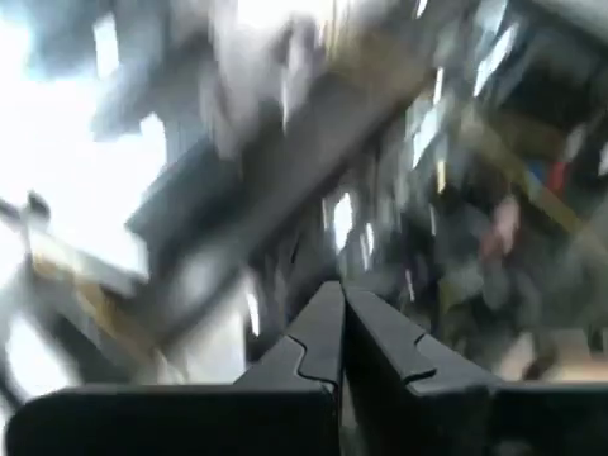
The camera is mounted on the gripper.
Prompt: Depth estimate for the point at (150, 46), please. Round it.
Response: About 1.4 meters

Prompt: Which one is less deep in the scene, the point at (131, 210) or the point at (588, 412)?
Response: The point at (588, 412)

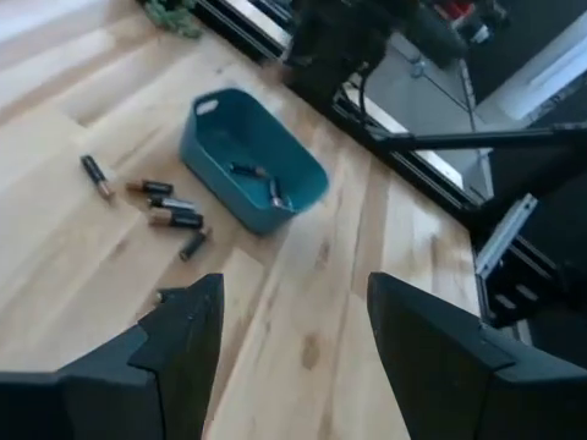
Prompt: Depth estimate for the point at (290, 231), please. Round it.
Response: About 0.4 meters

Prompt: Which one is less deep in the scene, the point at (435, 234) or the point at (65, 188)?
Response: The point at (65, 188)

